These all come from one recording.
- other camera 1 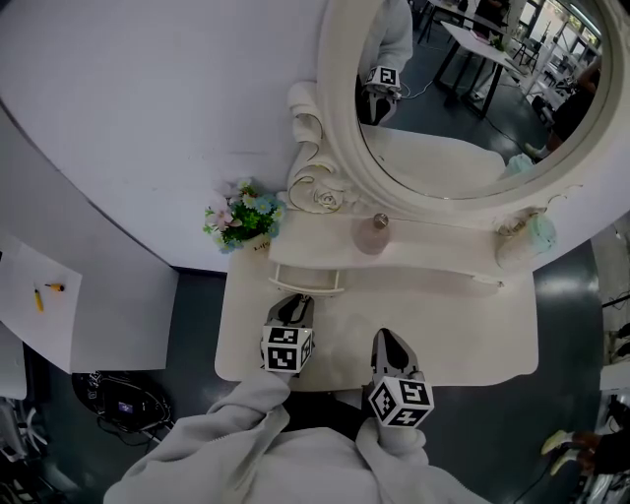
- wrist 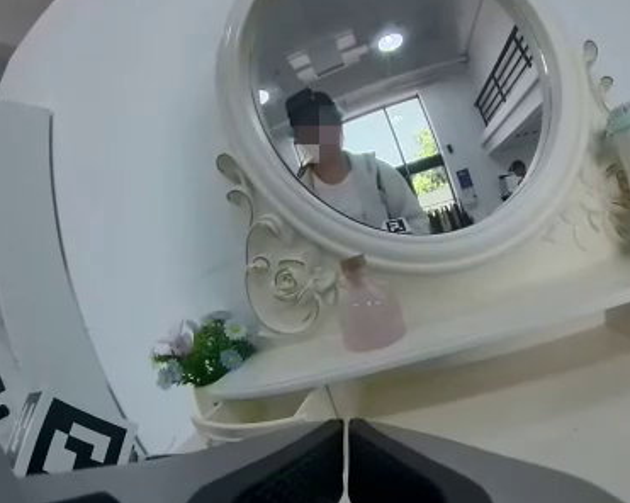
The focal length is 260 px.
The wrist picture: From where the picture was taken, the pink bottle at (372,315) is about 26.5 centimetres away.
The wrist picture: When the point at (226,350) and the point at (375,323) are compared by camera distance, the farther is the point at (226,350).
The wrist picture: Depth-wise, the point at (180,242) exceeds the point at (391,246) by 18.4 centimetres.
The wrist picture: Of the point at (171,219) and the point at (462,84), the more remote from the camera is the point at (171,219).
